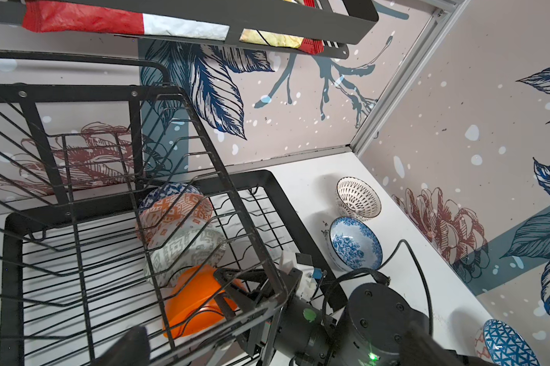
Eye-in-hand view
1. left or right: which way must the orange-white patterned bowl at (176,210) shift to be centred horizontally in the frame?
right
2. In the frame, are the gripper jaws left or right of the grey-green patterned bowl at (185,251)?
right
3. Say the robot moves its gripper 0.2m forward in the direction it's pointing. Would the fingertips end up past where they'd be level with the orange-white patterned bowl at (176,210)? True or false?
False
